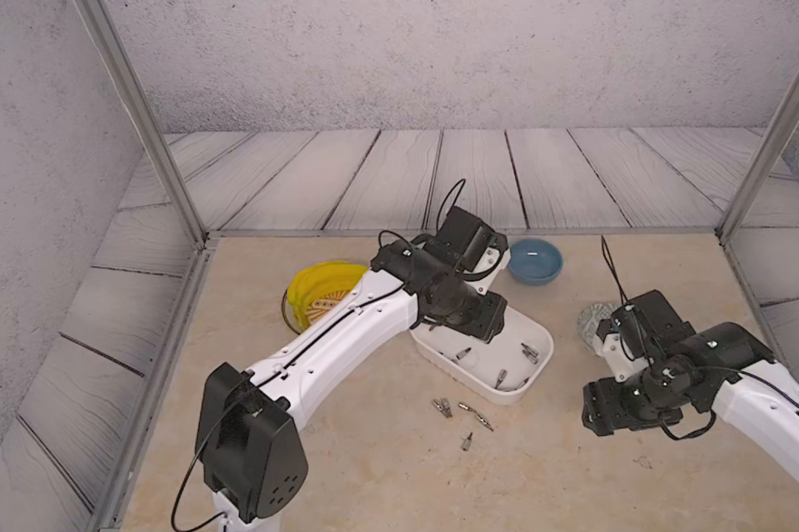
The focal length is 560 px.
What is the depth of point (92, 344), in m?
0.88
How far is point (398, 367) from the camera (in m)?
1.02
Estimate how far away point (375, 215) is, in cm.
123.0
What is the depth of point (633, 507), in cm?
85.2
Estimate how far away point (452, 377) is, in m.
0.99
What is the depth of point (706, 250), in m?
1.22
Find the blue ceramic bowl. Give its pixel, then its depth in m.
(531, 262), 1.161 m
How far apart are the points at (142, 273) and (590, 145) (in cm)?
89.9
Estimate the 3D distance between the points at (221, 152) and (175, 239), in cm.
23.1
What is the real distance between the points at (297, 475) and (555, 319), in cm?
67.0
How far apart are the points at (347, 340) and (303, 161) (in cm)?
69.0
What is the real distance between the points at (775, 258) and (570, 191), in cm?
47.2
